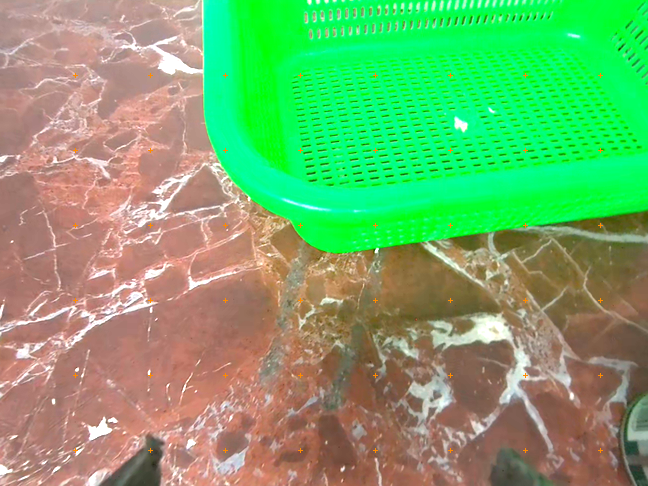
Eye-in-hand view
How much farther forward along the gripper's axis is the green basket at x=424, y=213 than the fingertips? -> 7.1 centimeters
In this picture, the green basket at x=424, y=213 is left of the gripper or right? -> right
